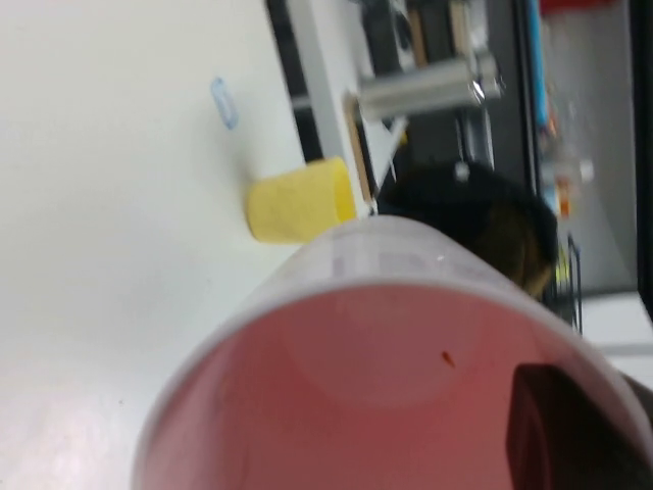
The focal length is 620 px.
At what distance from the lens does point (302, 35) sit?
0.856m

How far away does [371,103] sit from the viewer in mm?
1008

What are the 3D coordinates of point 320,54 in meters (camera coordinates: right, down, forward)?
(-0.011, -0.269, 0.854)

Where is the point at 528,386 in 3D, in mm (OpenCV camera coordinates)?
(34, 23, 105)

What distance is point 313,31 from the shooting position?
84.7cm

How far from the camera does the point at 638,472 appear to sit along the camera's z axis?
7.7 centimetres

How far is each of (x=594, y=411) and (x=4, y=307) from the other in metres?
0.261

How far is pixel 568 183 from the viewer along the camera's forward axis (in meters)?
2.552

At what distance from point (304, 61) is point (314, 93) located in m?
0.045

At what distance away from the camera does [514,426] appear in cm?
11.5

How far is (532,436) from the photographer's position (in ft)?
0.331

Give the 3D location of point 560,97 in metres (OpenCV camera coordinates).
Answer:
(0.903, -0.598, 2.436)

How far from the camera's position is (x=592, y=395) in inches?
3.94

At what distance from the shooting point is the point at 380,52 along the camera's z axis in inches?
48.90
